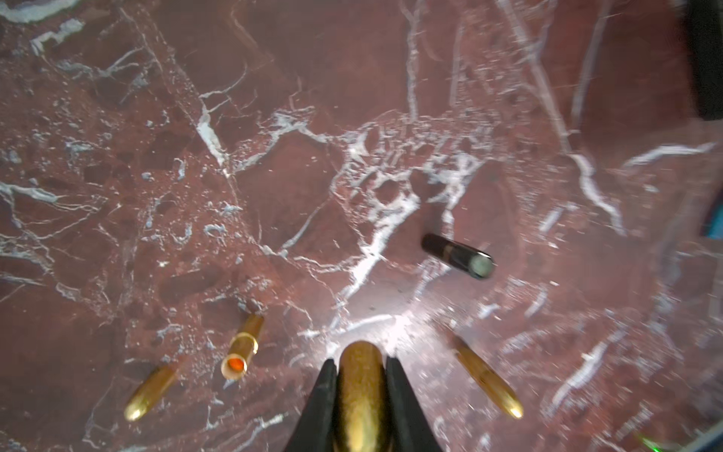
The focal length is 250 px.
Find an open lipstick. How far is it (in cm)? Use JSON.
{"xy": [240, 347], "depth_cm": 18.1}
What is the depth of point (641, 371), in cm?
31.5
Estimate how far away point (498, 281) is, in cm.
26.7
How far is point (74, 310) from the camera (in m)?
0.20
